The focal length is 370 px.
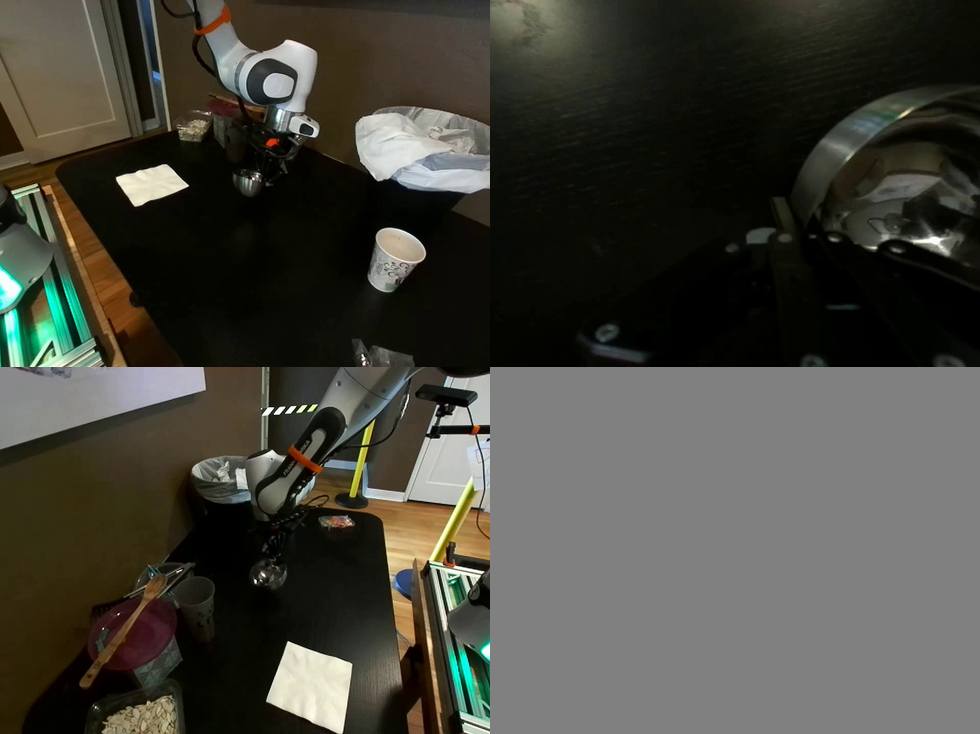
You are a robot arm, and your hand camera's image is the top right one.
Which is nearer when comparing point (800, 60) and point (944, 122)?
point (944, 122)

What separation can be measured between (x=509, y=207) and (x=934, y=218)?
0.839 feet

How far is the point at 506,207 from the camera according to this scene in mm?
240

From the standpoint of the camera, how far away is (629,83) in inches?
9.03

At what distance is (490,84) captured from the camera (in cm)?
22.8

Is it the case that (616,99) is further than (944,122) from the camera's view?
Yes

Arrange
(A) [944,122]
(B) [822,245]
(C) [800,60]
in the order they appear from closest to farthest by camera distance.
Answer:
(B) [822,245], (A) [944,122], (C) [800,60]

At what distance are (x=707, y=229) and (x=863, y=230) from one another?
0.317ft

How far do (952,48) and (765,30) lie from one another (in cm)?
11.2

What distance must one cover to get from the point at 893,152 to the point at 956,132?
0.028 m

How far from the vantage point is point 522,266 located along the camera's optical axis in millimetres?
247

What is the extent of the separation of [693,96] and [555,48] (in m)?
0.089

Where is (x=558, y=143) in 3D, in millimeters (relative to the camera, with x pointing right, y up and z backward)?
(-113, 25, -234)

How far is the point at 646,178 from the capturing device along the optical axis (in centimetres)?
23.9

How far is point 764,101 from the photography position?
23.3 cm

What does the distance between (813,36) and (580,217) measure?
18.6 cm

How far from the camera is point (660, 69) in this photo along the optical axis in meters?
0.228

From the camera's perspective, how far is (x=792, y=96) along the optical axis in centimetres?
23.3

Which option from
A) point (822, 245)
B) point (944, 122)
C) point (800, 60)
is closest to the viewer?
point (822, 245)

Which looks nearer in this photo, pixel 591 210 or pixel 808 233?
pixel 808 233

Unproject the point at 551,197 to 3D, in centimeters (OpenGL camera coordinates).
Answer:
(-12.0, -1.0, -24.0)

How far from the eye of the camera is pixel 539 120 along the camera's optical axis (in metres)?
0.232

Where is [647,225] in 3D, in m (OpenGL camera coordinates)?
(-0.058, -0.028, -0.244)
